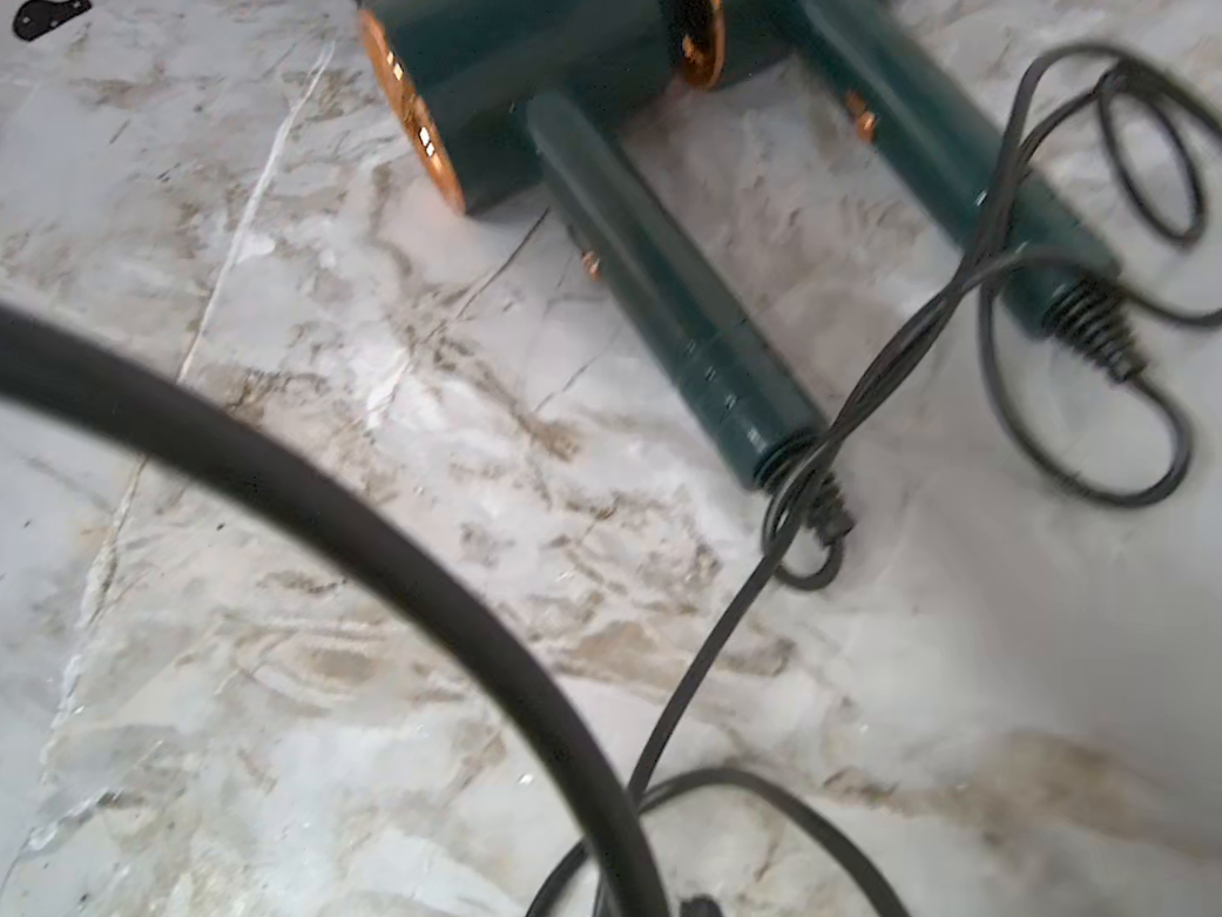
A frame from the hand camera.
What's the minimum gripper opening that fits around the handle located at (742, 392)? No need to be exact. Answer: 30 millimetres
